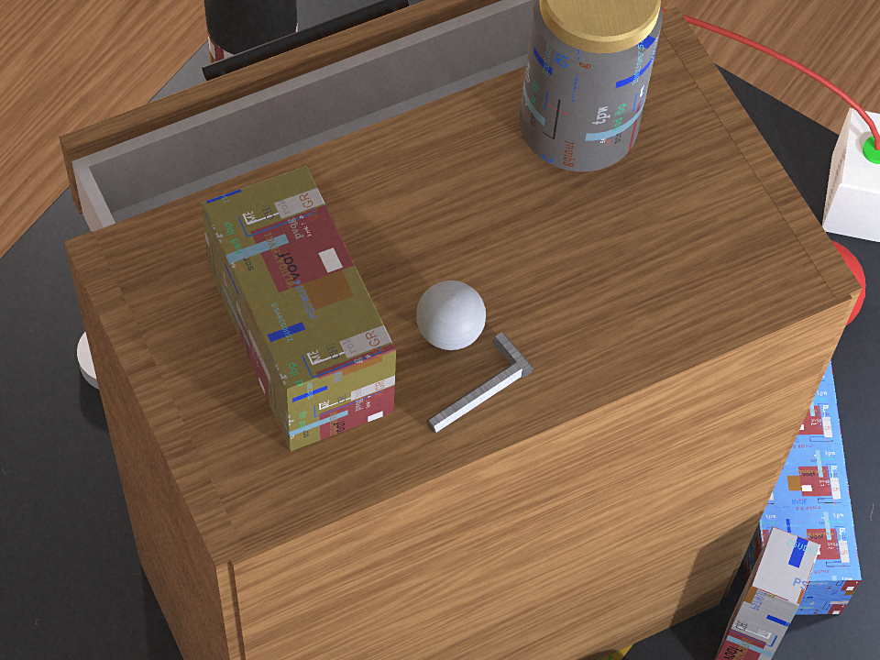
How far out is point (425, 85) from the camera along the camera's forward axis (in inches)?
54.90

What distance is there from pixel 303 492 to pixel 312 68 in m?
0.310

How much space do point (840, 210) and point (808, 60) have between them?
1009 millimetres

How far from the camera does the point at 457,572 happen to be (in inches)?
51.82

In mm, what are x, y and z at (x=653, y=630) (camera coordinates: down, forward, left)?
(237, 1649, -168)

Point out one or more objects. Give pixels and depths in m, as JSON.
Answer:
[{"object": "ball", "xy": [451, 315], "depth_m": 1.171}, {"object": "hex key", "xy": [487, 387], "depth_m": 1.184}]

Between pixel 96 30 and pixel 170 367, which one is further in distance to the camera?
pixel 96 30

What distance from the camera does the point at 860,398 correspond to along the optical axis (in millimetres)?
1769

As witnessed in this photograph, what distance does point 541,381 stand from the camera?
1.196 metres

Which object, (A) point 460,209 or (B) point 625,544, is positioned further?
(B) point 625,544

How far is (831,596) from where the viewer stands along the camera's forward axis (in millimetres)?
1638

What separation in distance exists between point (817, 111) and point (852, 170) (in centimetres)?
97.7

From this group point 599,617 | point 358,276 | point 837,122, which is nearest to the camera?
point 358,276

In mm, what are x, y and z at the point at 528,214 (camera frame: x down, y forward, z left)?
(-69, 1249, -53)

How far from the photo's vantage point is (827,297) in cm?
122.9

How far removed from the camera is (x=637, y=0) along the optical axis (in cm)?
115.8

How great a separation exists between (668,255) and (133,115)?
13.49 inches

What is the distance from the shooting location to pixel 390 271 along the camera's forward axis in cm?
122.7
